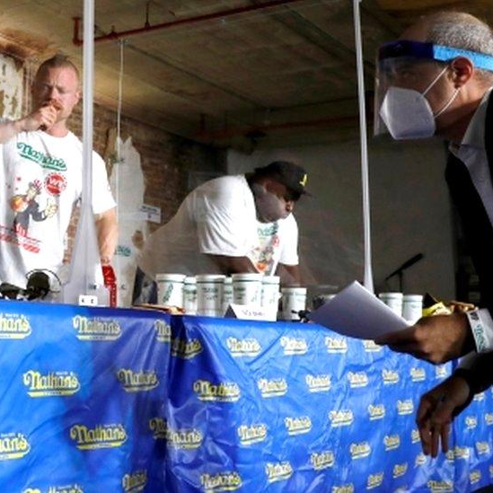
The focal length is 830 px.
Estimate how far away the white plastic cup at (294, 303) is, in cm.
271.3
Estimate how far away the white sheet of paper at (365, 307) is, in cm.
134.0
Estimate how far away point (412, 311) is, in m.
3.129
